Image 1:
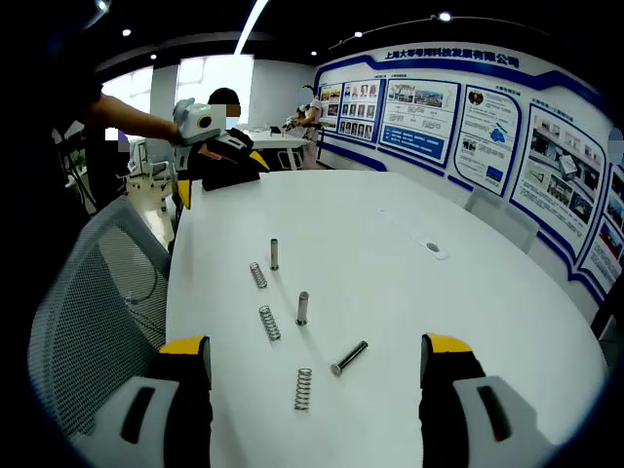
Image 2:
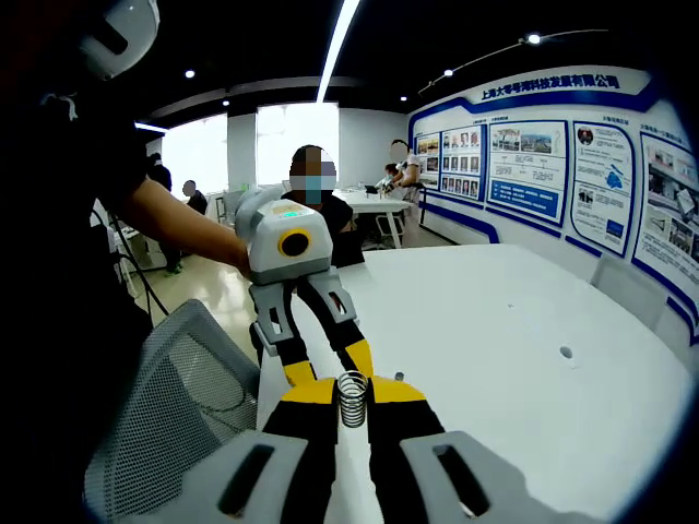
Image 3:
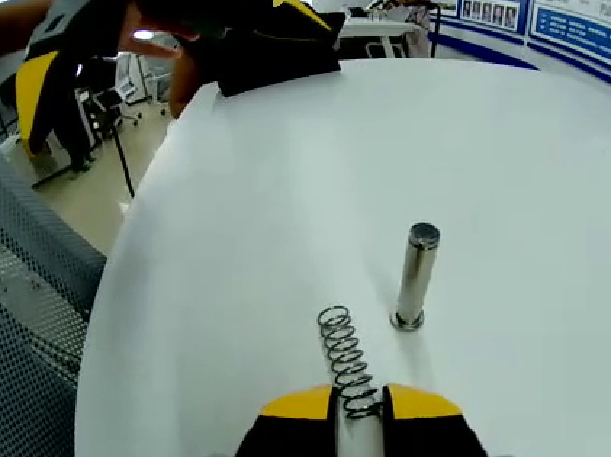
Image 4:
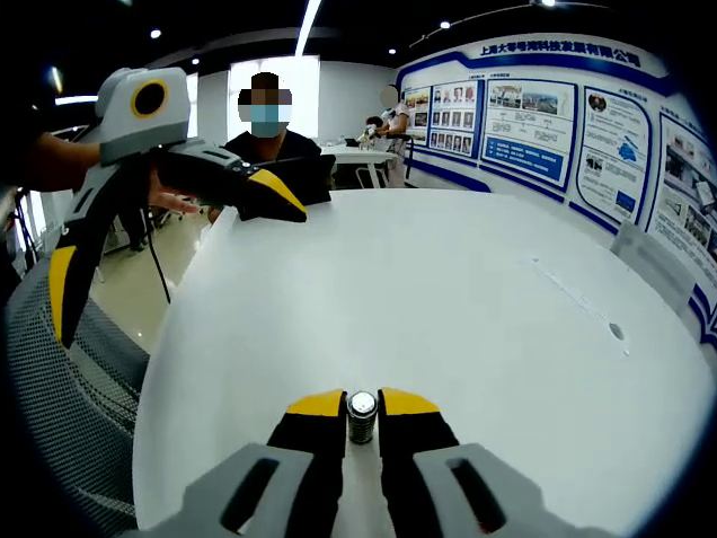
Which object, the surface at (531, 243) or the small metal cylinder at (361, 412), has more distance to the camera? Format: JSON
{"result": "surface at (531, 243)"}
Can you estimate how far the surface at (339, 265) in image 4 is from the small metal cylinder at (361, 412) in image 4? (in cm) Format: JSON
{"result_cm": 23.4}
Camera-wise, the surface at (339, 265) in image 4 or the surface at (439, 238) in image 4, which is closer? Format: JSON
{"result": "surface at (339, 265) in image 4"}
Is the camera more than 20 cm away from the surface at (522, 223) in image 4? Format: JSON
{"result": true}
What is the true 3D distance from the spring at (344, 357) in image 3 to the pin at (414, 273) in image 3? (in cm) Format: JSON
{"result_cm": 5.0}
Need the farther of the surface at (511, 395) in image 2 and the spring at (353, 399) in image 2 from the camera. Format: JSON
{"result": "surface at (511, 395) in image 2"}
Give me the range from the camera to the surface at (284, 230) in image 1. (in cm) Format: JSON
{"result_cm": 46.9}
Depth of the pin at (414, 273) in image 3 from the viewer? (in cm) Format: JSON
{"result_cm": 10.9}
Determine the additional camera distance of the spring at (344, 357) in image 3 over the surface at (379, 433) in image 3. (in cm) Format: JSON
{"result_cm": 2.6}
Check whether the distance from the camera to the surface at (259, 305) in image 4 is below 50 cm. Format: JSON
{"result": true}
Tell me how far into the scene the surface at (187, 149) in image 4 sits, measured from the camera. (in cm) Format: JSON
{"result_cm": 12.8}
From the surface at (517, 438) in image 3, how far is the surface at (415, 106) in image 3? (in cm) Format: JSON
{"result_cm": 37.0}
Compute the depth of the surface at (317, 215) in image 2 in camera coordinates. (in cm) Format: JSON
{"result_cm": 18.5}
